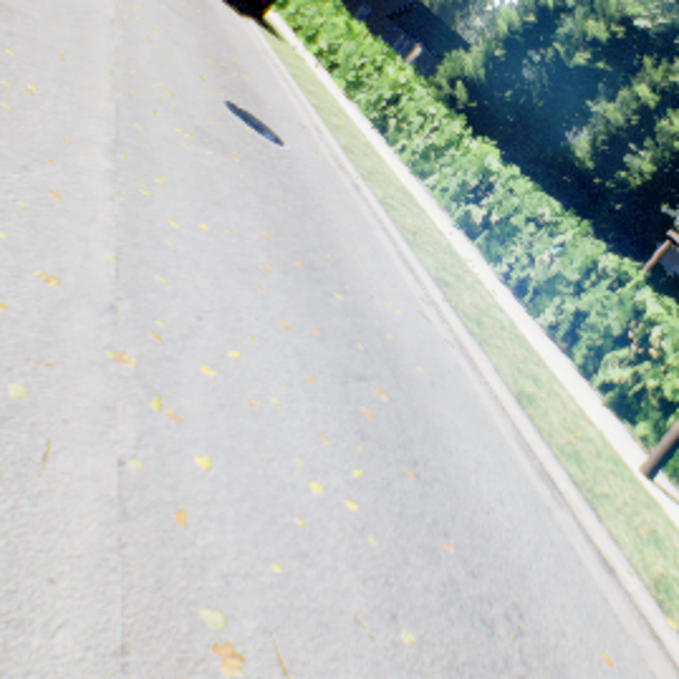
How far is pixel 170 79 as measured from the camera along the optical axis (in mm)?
11005

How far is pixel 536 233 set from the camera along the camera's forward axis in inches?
573

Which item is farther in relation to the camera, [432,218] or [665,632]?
[432,218]

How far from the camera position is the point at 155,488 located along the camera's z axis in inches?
162

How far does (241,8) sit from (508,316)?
17.9 meters

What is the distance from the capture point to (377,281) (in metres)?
9.51

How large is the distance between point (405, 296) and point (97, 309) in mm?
5187

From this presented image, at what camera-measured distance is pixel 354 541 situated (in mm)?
4808

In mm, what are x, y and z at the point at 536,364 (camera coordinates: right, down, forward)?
(2630, 332, 10809)

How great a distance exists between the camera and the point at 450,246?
46.3ft

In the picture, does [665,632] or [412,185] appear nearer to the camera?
[665,632]

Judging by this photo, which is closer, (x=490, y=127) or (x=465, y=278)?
(x=465, y=278)

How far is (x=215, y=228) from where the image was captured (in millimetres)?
7419

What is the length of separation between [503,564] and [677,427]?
15.6 ft

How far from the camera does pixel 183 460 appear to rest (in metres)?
4.42

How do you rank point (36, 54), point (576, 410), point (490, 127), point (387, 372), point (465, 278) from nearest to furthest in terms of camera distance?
point (387, 372), point (36, 54), point (576, 410), point (465, 278), point (490, 127)

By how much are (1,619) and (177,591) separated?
0.73m

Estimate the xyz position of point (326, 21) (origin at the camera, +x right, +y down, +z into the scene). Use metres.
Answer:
(-0.58, -11.66, 28.85)

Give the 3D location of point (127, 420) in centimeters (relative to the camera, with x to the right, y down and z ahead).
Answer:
(-97, 34, 440)

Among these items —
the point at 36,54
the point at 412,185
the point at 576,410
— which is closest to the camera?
the point at 36,54

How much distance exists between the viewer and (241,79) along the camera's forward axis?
1476 cm

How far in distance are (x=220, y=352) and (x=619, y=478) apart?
17.1 ft

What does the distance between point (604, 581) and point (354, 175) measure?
28.9 ft
